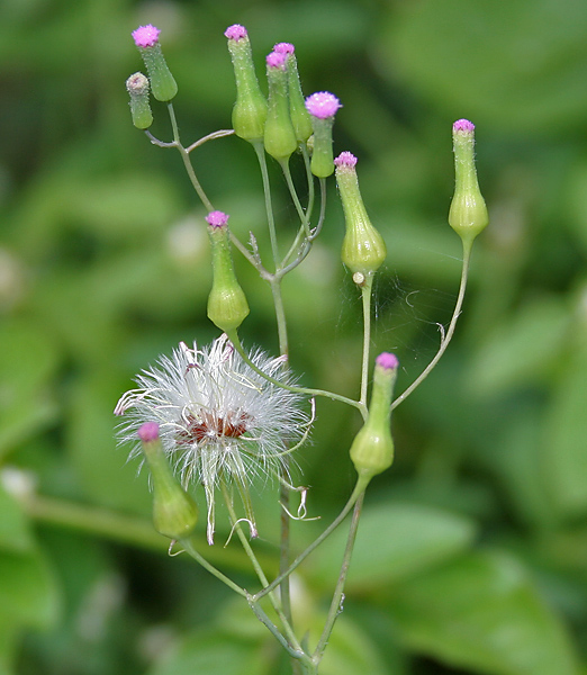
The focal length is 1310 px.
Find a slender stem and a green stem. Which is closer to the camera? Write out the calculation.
Slender stem: pixel (260, 572), depth ≈ 11.1 cm
Green stem: pixel (116, 528), depth ≈ 17.6 cm
Compare the depths: 11.1 < 17.6
Closer: slender stem
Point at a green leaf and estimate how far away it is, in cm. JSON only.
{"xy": [482, 618], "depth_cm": 17.0}
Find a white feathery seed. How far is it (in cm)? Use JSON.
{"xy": [216, 417], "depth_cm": 11.8}
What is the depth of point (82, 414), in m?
0.189
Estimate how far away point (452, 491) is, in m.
0.209
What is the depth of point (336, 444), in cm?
21.2
